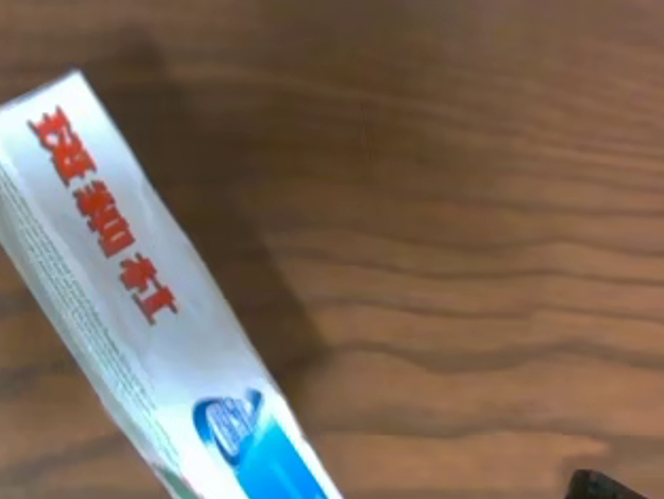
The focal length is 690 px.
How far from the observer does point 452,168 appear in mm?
236

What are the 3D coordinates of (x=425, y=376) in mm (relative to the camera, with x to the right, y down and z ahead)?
(28, 40, 224)

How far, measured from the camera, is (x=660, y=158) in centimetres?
28.1

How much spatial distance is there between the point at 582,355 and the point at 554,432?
29 millimetres

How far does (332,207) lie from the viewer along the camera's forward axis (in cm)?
21.3

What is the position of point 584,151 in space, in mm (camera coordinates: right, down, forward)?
(88, -34, 263)

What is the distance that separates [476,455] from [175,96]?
0.482 feet

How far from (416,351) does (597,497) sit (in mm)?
131

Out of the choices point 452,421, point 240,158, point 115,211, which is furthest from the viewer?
point 452,421

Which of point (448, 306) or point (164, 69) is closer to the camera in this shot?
point (164, 69)

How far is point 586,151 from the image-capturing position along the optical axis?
264 millimetres

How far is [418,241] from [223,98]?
7.7cm

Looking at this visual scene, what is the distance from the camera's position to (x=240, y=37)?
20.4 centimetres

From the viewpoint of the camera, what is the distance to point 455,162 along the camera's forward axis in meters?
0.236

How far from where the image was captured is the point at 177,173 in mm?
191

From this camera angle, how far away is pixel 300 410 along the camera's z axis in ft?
0.664

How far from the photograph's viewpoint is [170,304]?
13.6 centimetres

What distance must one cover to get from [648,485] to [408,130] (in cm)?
15.4

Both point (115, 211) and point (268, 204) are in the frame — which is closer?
point (115, 211)

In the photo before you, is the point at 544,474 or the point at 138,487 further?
the point at 544,474

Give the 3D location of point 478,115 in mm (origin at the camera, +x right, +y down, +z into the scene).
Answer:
(47, -45, 242)

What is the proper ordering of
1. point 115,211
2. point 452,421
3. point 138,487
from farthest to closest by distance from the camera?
point 452,421, point 138,487, point 115,211
